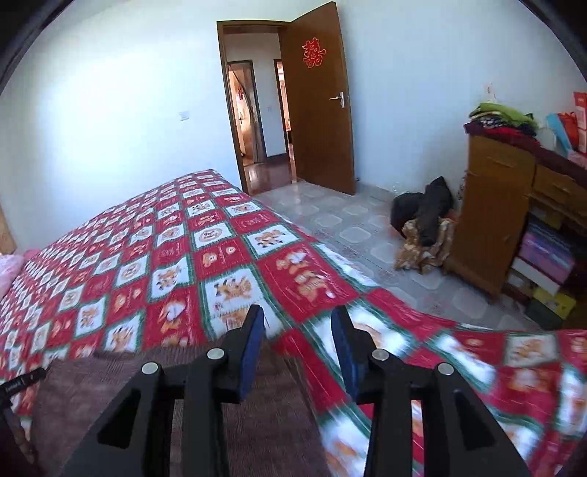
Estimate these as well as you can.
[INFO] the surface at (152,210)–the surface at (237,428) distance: 29.2 inches
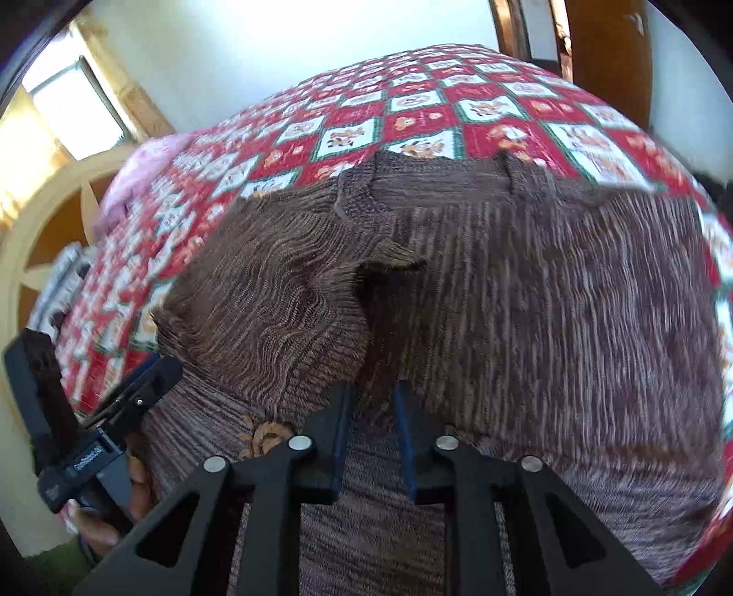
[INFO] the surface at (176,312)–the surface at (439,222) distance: 8.9 inches
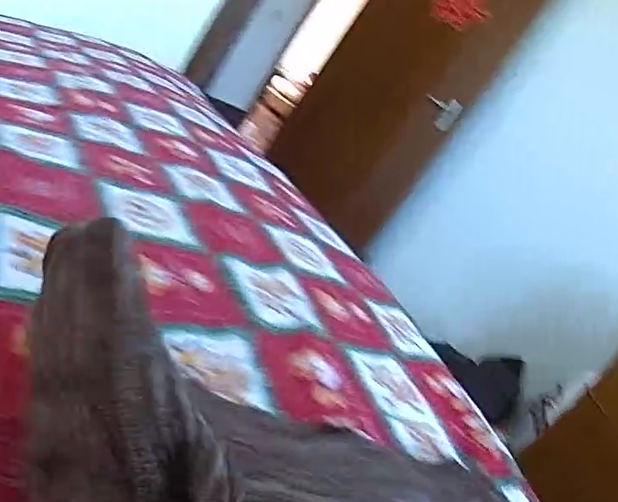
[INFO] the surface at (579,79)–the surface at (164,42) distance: 68.4 inches
